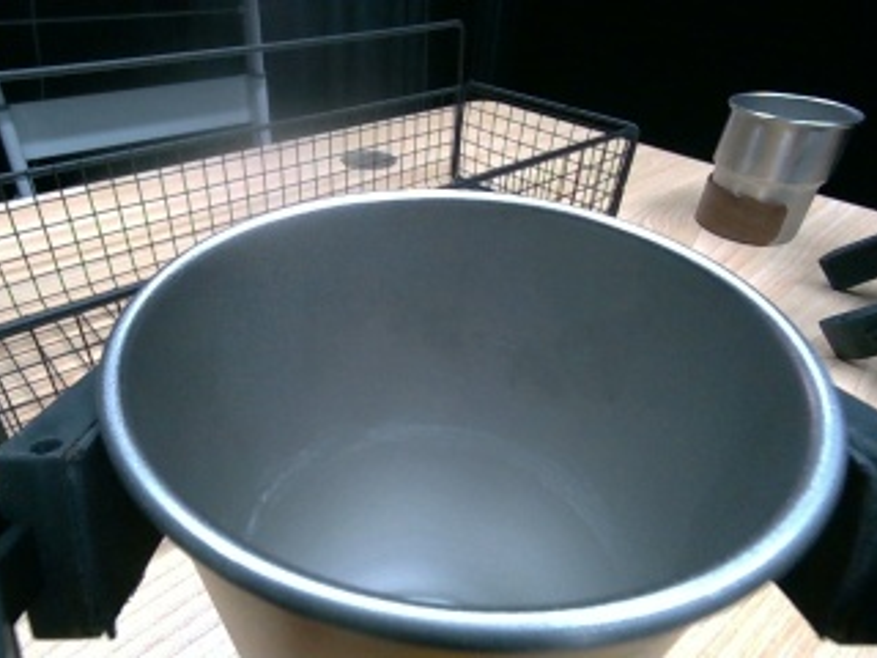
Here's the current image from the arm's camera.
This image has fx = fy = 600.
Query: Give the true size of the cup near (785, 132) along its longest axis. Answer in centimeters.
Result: 10.9 cm
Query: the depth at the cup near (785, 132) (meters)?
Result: 0.364 m
